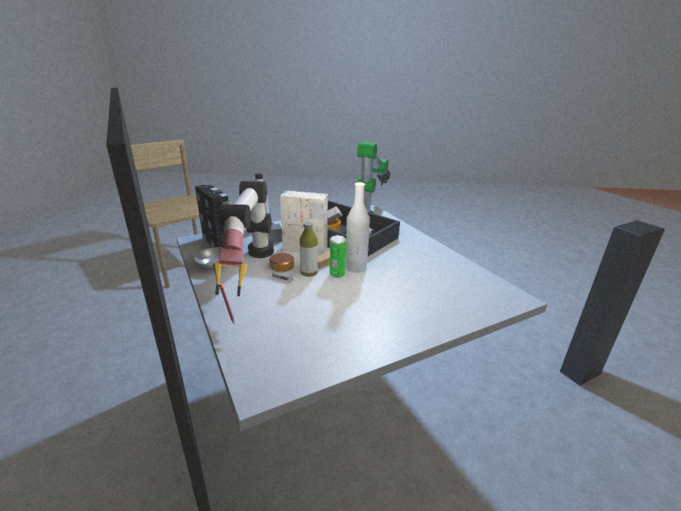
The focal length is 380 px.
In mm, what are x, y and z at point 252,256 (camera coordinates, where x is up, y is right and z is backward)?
(-5, -321, -1389)

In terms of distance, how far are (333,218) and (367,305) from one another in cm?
54.1

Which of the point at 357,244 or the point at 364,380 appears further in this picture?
the point at 357,244

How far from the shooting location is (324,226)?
54.74 inches

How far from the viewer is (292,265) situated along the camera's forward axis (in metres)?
1.314

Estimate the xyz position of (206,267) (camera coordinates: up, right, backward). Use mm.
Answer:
(-41, -450, -1280)

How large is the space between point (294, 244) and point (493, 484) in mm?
1137

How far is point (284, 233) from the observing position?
4.638ft

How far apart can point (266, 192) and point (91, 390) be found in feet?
4.213

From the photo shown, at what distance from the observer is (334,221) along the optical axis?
1617mm

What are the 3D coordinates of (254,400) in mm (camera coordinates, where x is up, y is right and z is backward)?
(-309, -182, -812)

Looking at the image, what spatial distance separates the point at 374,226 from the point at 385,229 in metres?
0.160

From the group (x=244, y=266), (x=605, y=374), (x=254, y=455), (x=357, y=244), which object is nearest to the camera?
(x=244, y=266)

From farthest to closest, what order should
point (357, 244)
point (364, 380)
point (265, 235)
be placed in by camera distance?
point (265, 235), point (357, 244), point (364, 380)

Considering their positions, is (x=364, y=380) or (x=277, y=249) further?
(x=277, y=249)

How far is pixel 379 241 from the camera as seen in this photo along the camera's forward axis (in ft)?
4.767

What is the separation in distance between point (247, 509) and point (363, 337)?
799 mm

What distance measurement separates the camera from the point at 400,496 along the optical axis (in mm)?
1341

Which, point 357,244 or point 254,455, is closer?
point 357,244

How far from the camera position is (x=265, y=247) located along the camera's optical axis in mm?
1391

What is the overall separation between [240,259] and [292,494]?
0.879m

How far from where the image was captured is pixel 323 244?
1400 millimetres

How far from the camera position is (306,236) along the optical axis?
1.222 m
